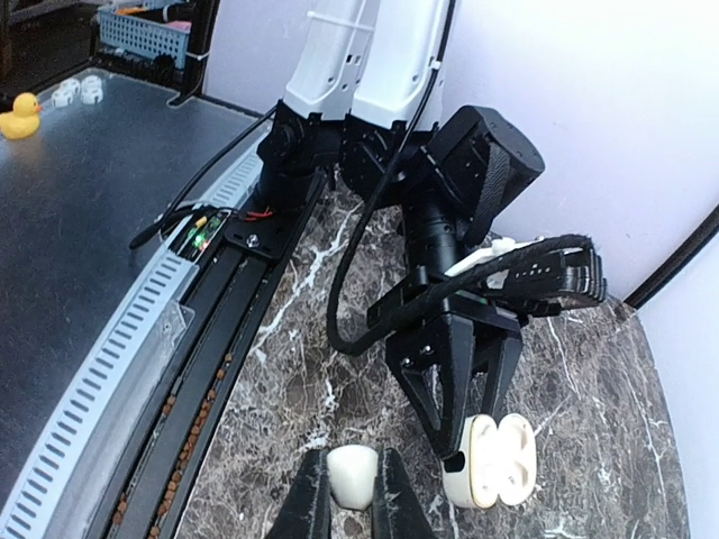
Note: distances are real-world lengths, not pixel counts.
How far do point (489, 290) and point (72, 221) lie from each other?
41.0 cm

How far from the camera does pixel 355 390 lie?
0.350 m

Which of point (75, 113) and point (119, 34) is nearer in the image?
point (75, 113)

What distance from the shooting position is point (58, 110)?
0.449m

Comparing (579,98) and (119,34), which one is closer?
(579,98)

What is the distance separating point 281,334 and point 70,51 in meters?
2.552

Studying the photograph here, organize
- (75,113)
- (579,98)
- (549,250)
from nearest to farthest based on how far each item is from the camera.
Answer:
1. (549,250)
2. (75,113)
3. (579,98)

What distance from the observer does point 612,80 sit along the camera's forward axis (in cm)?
45.6

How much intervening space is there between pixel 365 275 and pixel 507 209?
0.361 metres

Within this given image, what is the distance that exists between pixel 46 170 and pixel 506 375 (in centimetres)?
53.8

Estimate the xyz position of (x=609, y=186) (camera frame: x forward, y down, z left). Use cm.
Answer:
(57.8, -15.2, -47.2)

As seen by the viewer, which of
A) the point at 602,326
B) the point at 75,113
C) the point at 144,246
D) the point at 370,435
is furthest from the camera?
the point at 602,326

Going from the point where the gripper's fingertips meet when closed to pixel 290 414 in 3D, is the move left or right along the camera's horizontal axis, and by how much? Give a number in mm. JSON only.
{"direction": "left", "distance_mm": 50}

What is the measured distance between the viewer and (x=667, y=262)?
63.6cm

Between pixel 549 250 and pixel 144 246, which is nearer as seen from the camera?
pixel 549 250

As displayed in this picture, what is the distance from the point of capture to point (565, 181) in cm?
59.4

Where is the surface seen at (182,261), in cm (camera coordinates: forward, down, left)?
(37.0, -1.0, 17.0)

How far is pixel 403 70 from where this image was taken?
0.253m

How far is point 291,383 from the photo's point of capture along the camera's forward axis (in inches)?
13.05

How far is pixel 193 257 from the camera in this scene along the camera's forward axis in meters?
0.380

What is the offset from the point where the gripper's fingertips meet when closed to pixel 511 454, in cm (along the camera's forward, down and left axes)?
(9.1, 5.0, -9.0)

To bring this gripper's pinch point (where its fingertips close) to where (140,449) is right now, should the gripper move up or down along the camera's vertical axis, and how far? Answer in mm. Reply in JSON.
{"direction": "down", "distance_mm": 86}

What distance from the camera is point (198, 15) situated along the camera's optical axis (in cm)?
48.3

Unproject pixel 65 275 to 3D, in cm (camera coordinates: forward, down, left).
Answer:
(30.4, 0.5, 27.5)

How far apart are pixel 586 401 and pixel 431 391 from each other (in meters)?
0.366

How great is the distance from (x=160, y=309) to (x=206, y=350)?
0.060 meters

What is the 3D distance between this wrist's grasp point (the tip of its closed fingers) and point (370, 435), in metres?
0.250
